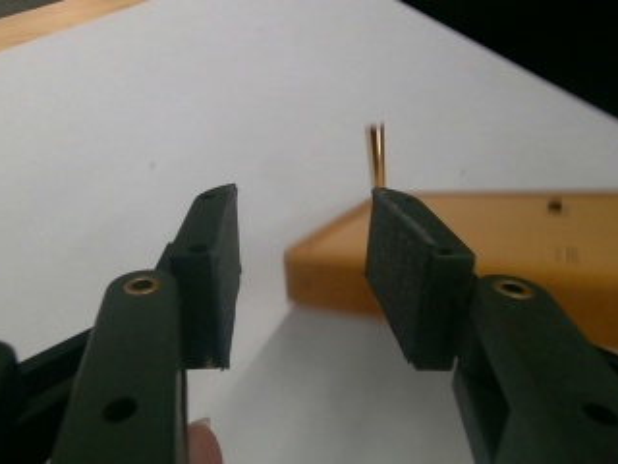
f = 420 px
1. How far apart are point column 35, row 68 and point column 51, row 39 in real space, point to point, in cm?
3.4 cm
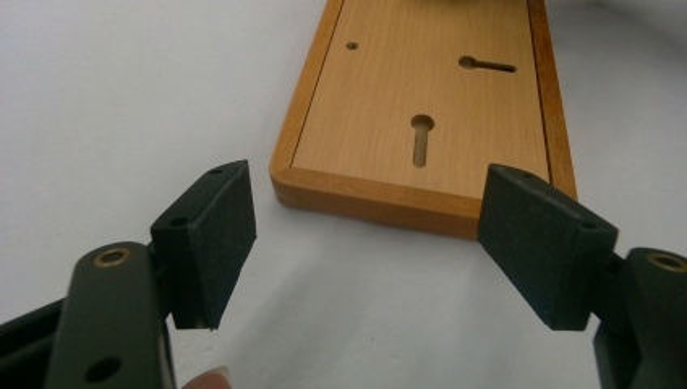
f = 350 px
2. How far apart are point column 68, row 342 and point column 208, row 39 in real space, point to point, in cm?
20.6 cm
